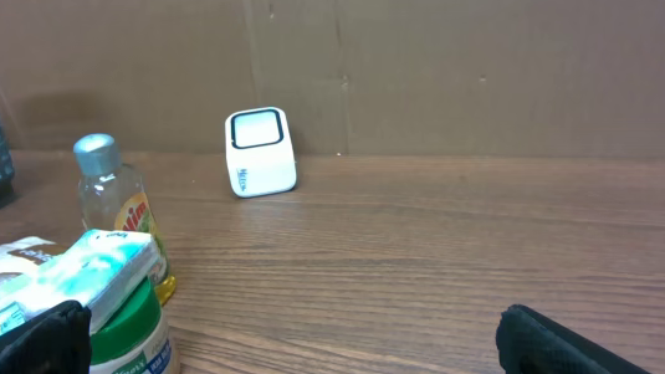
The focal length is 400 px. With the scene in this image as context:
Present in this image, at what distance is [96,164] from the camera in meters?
0.302

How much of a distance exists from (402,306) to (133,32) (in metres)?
0.622

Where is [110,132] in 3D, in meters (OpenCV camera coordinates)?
(-0.446, -0.109, 0.774)

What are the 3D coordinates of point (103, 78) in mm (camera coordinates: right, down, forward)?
(-428, -202, 718)

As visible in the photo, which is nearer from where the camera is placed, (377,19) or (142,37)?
(377,19)

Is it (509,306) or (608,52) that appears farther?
(608,52)

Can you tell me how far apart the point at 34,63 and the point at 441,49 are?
0.769 metres

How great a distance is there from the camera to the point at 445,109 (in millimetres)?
581

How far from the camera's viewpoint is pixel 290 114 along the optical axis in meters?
0.649

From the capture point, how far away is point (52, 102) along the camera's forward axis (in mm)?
782

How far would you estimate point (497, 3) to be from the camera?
0.503 metres

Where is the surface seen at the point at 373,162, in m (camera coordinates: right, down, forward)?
(0.061, -0.038, 0.615)

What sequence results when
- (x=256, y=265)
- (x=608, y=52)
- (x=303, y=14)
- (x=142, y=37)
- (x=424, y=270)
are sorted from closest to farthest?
(x=424, y=270), (x=256, y=265), (x=608, y=52), (x=303, y=14), (x=142, y=37)

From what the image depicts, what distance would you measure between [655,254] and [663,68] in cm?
24.7

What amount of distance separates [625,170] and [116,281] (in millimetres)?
580

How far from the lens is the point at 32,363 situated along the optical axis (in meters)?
0.072

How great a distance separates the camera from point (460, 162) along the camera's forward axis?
1.930 ft

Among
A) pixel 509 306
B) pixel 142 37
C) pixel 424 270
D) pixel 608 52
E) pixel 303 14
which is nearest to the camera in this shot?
pixel 509 306

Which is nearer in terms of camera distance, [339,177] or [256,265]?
[256,265]

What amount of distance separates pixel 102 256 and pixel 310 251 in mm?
215

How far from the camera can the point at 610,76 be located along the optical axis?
511mm

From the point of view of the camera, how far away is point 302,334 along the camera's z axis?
1.076 ft

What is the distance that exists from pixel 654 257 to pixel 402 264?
22.1 centimetres
